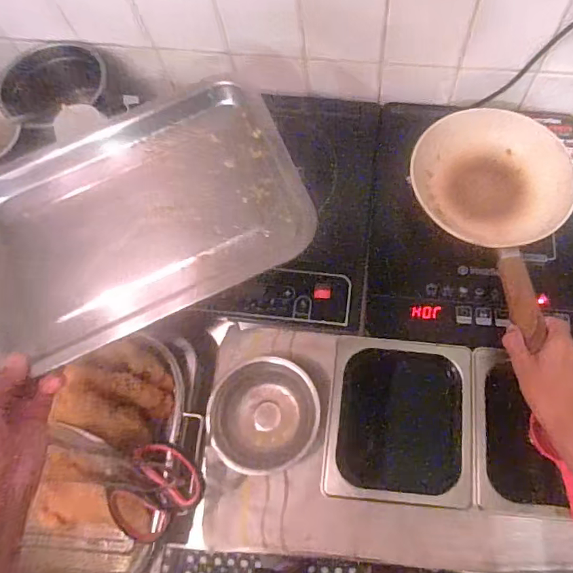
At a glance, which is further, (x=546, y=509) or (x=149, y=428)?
(x=149, y=428)

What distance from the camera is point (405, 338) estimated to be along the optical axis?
0.584 meters

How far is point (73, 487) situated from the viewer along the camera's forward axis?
2.007ft

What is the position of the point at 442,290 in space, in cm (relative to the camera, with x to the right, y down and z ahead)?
(19.7, 0.5, 59.0)

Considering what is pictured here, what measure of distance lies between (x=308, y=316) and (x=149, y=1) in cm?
44.2

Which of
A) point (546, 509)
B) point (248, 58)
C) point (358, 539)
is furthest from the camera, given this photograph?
point (248, 58)

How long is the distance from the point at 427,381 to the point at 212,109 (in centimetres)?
38.5

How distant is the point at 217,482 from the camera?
61.2cm

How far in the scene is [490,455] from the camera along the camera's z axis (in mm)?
518

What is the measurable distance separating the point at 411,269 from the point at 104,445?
41.1 centimetres

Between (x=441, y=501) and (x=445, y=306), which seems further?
(x=445, y=306)

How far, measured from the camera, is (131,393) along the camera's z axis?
589 millimetres

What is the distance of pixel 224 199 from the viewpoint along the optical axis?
491mm

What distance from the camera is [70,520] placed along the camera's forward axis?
0.618 meters

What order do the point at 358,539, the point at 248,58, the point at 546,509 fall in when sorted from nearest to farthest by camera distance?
the point at 546,509 < the point at 358,539 < the point at 248,58

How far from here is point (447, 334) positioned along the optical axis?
1.886 ft

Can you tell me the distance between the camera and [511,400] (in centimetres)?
52.8

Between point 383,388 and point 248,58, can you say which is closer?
point 383,388

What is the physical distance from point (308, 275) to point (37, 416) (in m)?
0.315

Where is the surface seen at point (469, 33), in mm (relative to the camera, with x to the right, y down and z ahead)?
(227, -312, 565)

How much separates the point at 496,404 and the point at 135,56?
2.187ft

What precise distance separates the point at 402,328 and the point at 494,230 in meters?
0.172

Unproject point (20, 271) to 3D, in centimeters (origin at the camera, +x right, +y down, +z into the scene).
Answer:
(-25.6, -1.5, 51.4)
